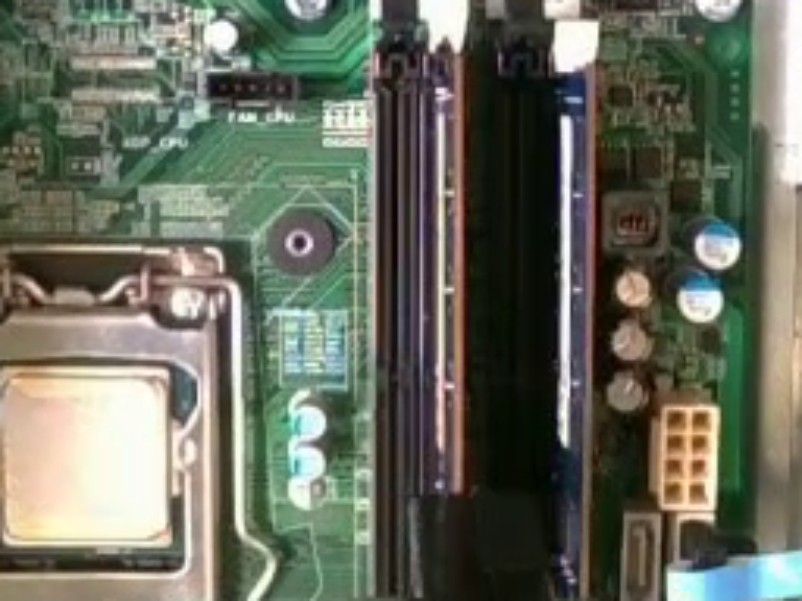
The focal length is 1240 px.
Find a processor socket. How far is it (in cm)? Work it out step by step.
Location: (83, 477)
Edges: (81, 367), (81, 549)
Size in pixels = 549 - 367 = 182 px
Physical size ≈ 3.3 cm
Distance = focal length · physical size / size in pixels = 1240 · 3.3 / 182 = 22.5 cm
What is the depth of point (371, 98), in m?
0.22
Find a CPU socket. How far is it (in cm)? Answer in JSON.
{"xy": [98, 352], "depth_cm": 21.8}
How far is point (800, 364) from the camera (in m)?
0.24
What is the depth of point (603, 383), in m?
0.21
